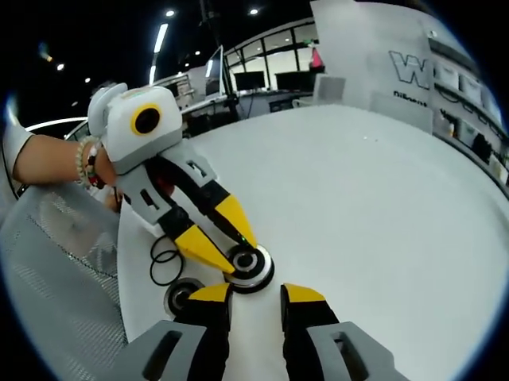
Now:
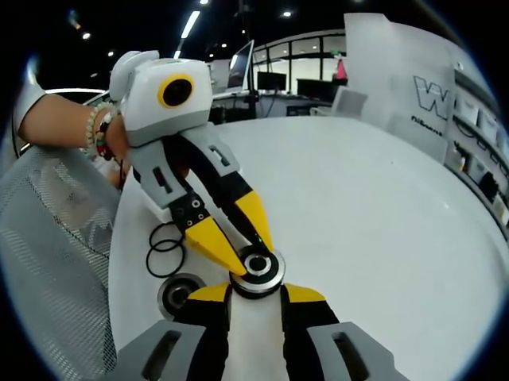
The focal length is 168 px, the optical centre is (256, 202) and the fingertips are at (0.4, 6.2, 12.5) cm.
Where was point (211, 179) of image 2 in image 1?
[192, 191]
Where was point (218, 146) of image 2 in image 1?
[195, 160]
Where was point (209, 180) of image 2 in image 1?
[191, 192]
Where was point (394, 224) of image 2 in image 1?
[382, 202]
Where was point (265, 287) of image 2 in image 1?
[255, 281]
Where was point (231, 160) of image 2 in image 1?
[208, 171]
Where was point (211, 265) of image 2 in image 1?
[205, 268]
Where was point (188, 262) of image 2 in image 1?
[187, 268]
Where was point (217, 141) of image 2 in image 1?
[193, 155]
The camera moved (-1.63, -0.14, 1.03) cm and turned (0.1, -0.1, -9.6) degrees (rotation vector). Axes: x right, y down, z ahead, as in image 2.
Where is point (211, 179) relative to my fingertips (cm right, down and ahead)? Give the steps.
In image 1: (192, 191)
Lens distortion: small
With the camera's turn undone = (192, 191) rotated by (-0.1, 0.1, 9.6) degrees = (195, 181)
Disparity in x = 195 − 211 = -16 px
Pixels from centre = 195 − 256 = -61 px
Depth = (focal length × move right − pixels from centre × move ahead) ÷ disparity = (168 × (-1.63) − (-61) × 1.03) ÷ (-16) = (-273.84 − (-62.83)) ÷ (-16) = -211.01 ÷ (-16) = 13.2 cm
Right of the camera ≈ -3.7 cm
Down from the camera ≈ -1.9 cm
From the fingertips = (right, down, depth) − fingertips = (-3.7, -1.9, 13.2) − (0.4, 6.2, 12.5) = (-4.1, -8.1, 0.7) cm
Would closing now pinch that exact spot? no
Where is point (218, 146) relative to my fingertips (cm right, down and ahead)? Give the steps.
In image 1: (195, 160)
Lens distortion: too large to triangulate
Depth ≈ 13.6 cm
Right of the camera ≈ -3.3 cm
Down from the camera ≈ -4.9 cm
From the fingertips = (right, down, depth) − fingertips = (-3.3, -4.9, 13.6) − (0.4, 6.2, 12.5) = (-3.7, -11.1, 1.1) cm
Would closing now pinch that exact spot? no
